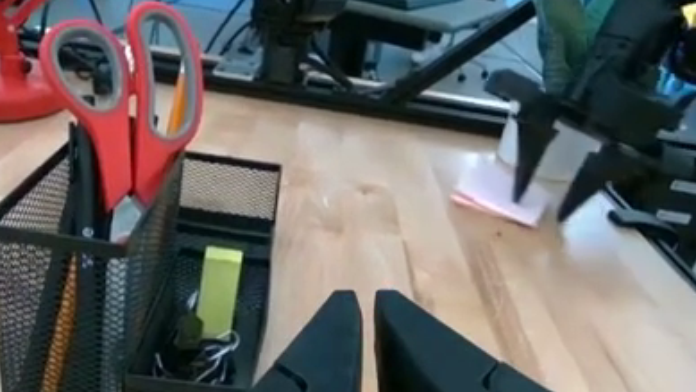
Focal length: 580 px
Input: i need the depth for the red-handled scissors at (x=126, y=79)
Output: From where the picture was taken, the red-handled scissors at (x=126, y=79) is about 10.4 inches away.
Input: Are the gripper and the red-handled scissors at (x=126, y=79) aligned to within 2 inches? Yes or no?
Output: No.
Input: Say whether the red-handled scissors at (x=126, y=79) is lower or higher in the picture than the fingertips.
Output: In the picture, the red-handled scissors at (x=126, y=79) appears higher than the fingertips.
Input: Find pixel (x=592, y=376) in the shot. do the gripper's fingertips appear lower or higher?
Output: The gripper's fingertips are higher in the shot.
